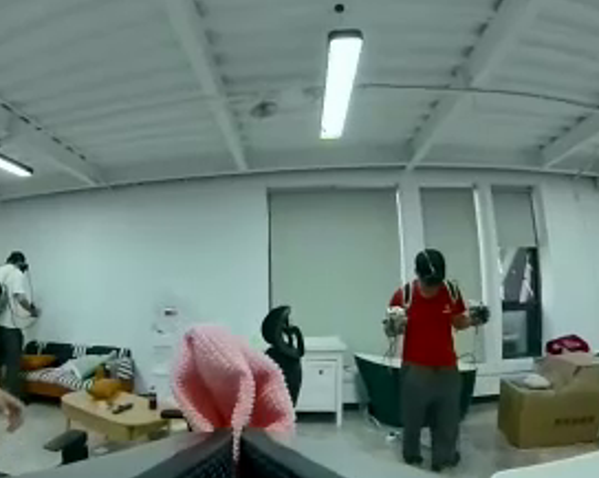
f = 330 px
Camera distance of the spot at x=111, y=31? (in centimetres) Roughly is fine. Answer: 174 centimetres
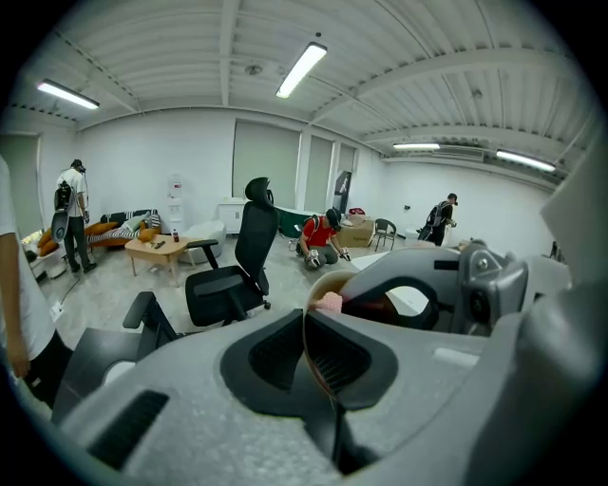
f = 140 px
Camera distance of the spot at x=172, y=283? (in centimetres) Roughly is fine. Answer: 136 centimetres
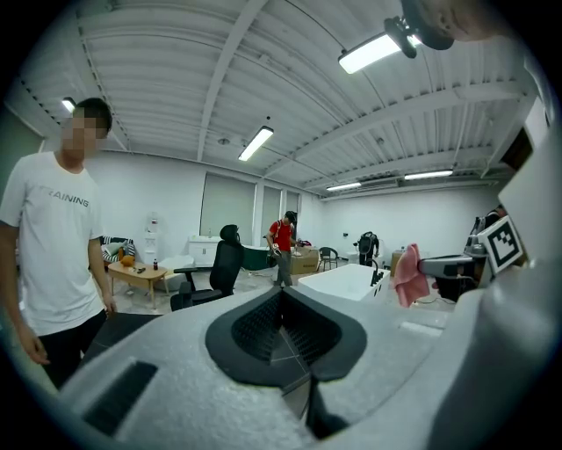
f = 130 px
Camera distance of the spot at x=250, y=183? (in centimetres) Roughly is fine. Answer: 410 centimetres
